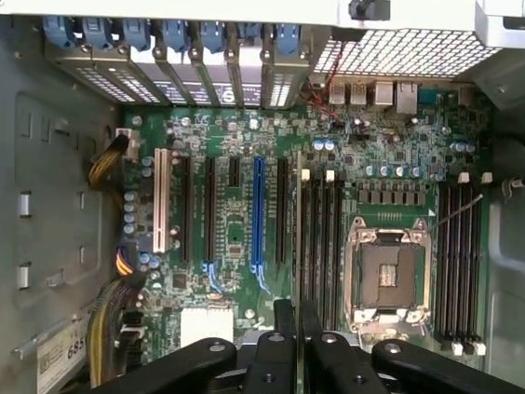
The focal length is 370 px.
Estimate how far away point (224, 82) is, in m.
0.247
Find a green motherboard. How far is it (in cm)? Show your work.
Location: (282, 203)
Opposite edges: (124, 231), (442, 219)
Size in pixels = sqrt((442 - 124)**2 + (231 - 219)**2) = 318 px
True size ~ 27.6 cm
Depth = focal length * true size / size in pixels = 370 * 27.6 / 318 = 32.1 cm
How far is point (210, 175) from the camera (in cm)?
30.8
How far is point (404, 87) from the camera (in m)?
0.291
